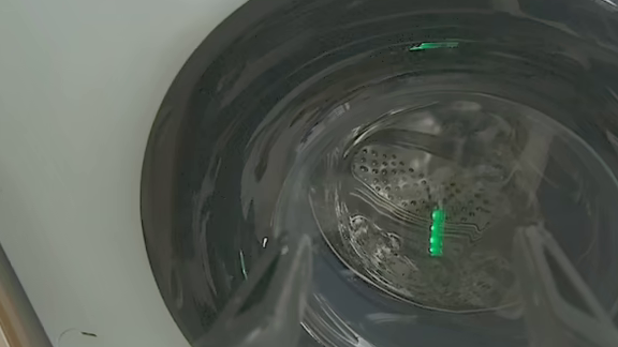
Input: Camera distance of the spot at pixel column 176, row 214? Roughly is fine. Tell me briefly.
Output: It's about 47 centimetres away.
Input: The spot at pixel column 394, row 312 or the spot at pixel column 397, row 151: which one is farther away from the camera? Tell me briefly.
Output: Probably the spot at pixel column 394, row 312.
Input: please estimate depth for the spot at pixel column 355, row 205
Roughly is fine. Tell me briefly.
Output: Depth: 50 centimetres.
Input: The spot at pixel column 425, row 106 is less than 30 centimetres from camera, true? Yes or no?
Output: no
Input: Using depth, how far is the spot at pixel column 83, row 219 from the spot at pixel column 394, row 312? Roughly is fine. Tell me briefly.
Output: About 31 centimetres, straight-line.
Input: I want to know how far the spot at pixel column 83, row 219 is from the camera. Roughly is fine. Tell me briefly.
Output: Somewhere near 55 centimetres.
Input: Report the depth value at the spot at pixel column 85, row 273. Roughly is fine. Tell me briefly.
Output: 59 centimetres from the camera.
